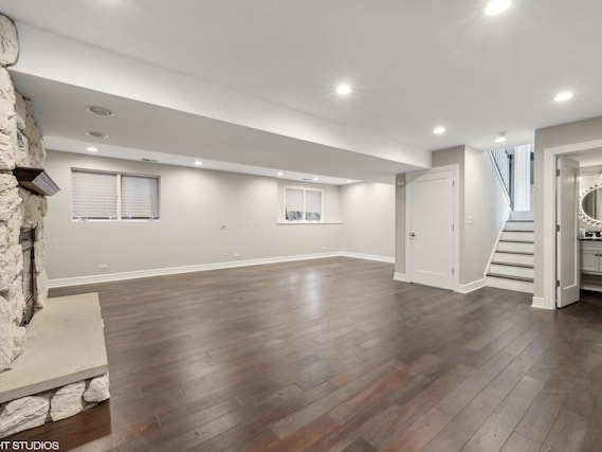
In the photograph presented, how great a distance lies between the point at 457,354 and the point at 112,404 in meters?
2.75

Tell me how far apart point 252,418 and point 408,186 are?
483cm

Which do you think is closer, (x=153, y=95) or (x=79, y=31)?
(x=79, y=31)

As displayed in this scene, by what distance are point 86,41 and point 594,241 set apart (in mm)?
6670

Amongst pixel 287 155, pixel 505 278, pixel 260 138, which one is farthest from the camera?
pixel 505 278

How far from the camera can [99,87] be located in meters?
2.22

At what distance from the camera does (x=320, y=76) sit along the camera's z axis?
2493 mm

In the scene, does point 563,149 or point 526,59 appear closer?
point 526,59

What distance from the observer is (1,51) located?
6.10 ft

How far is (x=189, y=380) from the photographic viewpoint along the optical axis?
2192mm

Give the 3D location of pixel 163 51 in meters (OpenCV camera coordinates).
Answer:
(-1.06, -1.35, 2.22)

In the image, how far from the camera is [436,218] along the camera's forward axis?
498 centimetres

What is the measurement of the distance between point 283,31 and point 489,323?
366 centimetres

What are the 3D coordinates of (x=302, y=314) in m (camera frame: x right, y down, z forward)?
(0.03, 1.17, 3.67)

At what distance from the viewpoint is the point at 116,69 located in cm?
228

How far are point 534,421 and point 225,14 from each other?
3162 millimetres

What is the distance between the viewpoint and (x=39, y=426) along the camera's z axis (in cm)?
174

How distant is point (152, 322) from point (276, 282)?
2.54 metres

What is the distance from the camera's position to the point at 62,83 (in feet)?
6.90

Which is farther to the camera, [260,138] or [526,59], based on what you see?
[260,138]

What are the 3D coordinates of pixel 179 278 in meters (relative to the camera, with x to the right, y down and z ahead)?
(-2.53, 1.11, 5.98)

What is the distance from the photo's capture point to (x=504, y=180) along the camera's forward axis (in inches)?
234

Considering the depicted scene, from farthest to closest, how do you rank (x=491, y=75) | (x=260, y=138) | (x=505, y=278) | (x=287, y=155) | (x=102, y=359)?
(x=505, y=278), (x=287, y=155), (x=260, y=138), (x=491, y=75), (x=102, y=359)
